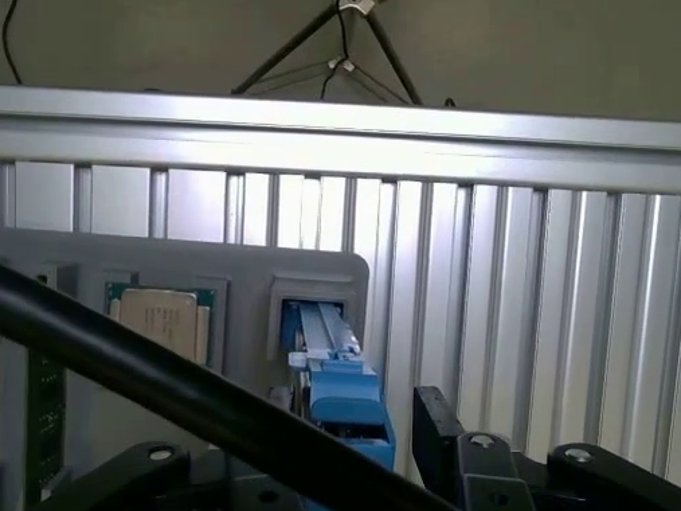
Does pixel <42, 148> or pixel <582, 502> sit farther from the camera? pixel <42, 148>
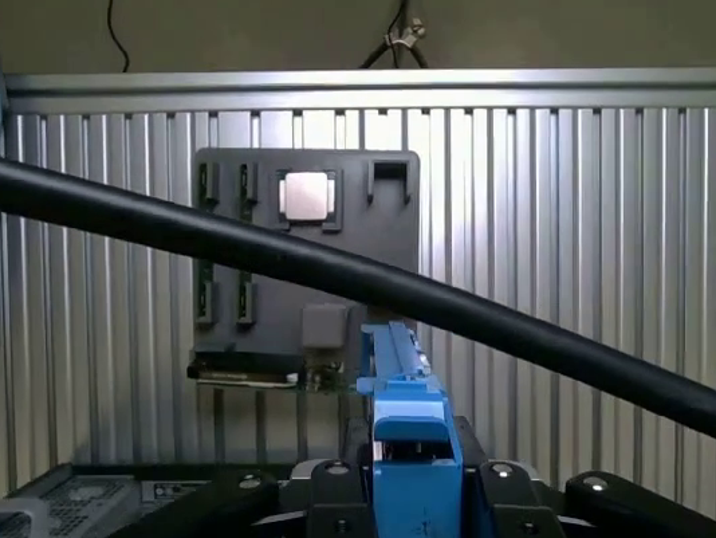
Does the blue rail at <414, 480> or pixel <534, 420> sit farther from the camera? pixel <534, 420>
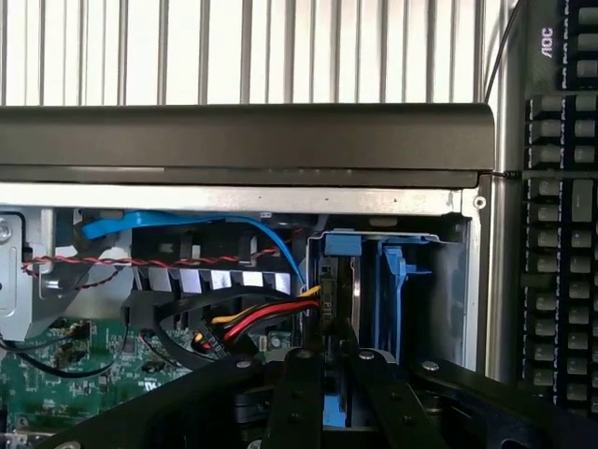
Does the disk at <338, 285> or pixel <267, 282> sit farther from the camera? pixel <267, 282>
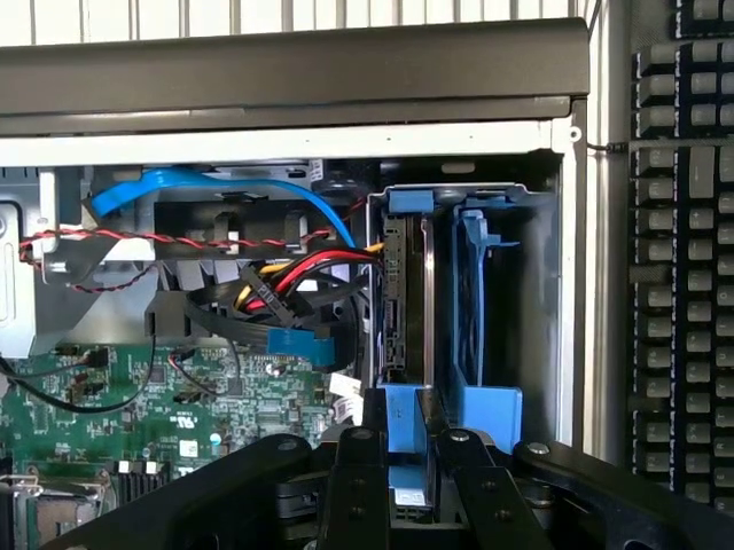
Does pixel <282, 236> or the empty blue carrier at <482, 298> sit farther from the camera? pixel <282, 236>
